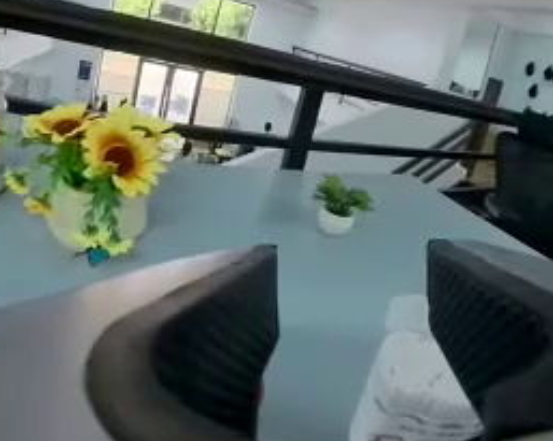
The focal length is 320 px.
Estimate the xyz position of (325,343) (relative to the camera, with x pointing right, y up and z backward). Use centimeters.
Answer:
(4.9, -13.4, -37.0)

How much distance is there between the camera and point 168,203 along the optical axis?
54.6 cm

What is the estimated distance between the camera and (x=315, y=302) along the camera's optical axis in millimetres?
425

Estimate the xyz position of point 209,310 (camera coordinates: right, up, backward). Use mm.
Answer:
(-15, -21, -81)

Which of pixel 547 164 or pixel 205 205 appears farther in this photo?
pixel 547 164

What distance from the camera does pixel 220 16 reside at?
5460 millimetres

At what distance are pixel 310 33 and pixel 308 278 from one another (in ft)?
20.701

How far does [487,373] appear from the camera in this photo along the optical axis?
7.1 cm

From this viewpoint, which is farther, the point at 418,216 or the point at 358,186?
the point at 358,186

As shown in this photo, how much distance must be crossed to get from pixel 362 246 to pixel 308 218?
4.34 inches

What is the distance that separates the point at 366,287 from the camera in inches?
18.24

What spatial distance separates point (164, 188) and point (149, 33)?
32.5 cm

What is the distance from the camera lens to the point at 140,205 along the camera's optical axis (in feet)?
1.445

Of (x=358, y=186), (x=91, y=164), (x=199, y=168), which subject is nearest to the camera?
(x=91, y=164)

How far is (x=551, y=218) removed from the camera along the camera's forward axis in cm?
114.7

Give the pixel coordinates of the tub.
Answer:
(414, 399)

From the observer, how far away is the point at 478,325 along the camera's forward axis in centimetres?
7.4

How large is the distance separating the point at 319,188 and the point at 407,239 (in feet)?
0.651
